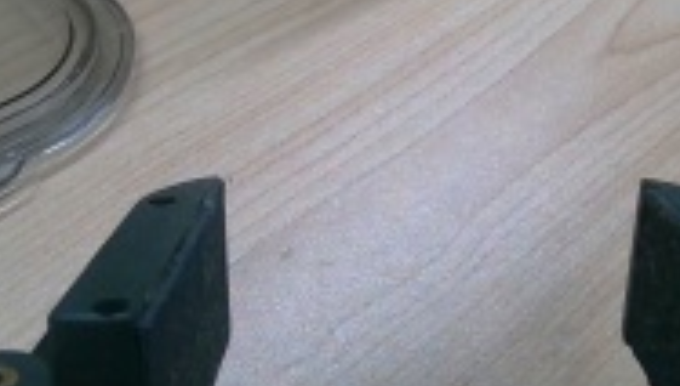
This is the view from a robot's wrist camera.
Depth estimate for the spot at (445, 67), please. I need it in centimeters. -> I'd say 17.0cm.
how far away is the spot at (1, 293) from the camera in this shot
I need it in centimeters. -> Its depth is about 13.4cm.
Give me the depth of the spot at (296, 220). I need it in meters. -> That's 0.145m.
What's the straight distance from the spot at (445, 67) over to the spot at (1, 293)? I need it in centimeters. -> It's about 9.8cm.
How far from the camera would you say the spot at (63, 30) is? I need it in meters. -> 0.173m or so.
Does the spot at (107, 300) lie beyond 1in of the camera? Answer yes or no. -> Yes.
